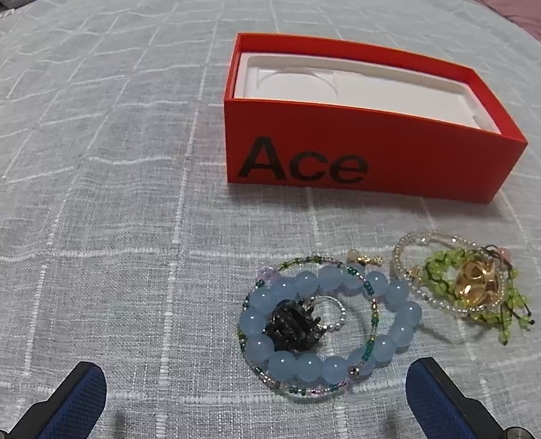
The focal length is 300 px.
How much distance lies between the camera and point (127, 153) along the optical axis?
0.224 meters

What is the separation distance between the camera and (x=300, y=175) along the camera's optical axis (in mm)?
209

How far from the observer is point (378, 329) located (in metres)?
0.149

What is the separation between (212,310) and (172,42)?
32.9cm

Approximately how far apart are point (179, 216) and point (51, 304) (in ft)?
0.286

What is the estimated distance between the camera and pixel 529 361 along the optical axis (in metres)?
0.137

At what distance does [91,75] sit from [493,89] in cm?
46.7

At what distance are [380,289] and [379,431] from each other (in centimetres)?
6.8

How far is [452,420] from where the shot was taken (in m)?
0.071

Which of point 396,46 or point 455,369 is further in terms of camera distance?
point 396,46

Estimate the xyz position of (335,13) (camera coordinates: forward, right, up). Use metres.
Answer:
(0.458, 0.101, 0.322)

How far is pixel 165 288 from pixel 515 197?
0.258 meters

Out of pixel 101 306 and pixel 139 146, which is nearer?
pixel 101 306

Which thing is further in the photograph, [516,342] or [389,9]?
[389,9]

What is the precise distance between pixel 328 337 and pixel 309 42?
0.674ft

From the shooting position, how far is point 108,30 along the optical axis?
0.394 meters

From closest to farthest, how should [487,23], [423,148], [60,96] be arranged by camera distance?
[423,148] < [60,96] < [487,23]

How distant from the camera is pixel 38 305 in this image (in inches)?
5.72

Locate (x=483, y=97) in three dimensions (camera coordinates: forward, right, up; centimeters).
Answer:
(22.3, 16.9, 10.1)

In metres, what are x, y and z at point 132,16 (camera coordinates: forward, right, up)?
(0.433, -0.208, 0.321)

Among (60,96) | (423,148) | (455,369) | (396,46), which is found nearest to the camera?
(455,369)

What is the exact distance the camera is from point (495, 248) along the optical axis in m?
0.182

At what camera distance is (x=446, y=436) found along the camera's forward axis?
0.072 meters
